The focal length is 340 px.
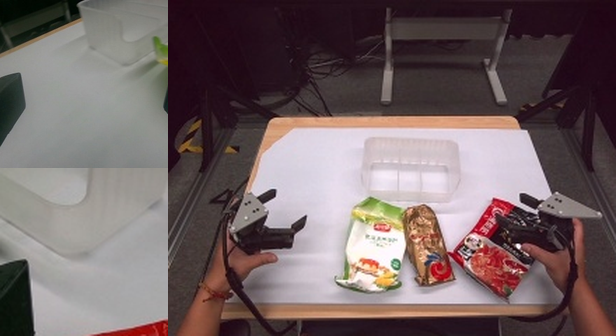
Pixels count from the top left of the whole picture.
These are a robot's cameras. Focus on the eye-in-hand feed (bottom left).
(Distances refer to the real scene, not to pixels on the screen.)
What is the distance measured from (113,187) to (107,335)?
0.343ft

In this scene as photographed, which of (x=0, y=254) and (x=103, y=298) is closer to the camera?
(x=103, y=298)

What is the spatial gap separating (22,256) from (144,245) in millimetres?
94

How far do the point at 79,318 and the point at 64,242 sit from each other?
58mm

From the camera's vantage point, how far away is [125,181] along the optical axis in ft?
0.772

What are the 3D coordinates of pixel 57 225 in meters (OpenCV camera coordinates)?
(-0.017, -0.018, 0.232)

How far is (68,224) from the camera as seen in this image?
0.227 metres

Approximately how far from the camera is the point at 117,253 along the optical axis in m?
0.259

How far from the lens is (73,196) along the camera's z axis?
1.055ft

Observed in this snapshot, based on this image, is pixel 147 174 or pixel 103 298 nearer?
pixel 103 298

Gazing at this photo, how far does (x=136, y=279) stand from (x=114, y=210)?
0.053 meters

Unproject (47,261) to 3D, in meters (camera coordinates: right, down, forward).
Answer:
(-0.027, 0.007, 0.255)

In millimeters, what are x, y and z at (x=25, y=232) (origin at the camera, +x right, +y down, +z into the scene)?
(-46, -16, 276)

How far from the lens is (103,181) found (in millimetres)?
215

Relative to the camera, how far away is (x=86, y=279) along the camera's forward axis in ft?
0.788

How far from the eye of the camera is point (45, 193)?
1.056 feet

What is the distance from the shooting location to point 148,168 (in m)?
0.253

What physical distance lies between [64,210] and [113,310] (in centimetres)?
7.2

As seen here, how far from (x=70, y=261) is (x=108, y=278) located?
0.033 meters

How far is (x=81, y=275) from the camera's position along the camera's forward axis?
0.799 ft
